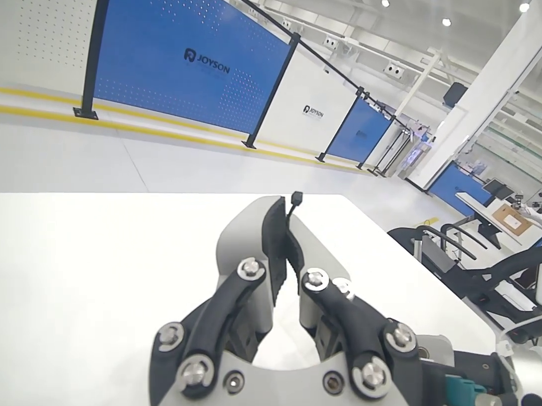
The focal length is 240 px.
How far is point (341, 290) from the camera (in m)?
0.084
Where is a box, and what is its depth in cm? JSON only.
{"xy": [505, 214], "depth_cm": 208.8}
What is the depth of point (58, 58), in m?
1.313
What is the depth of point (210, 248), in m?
0.368
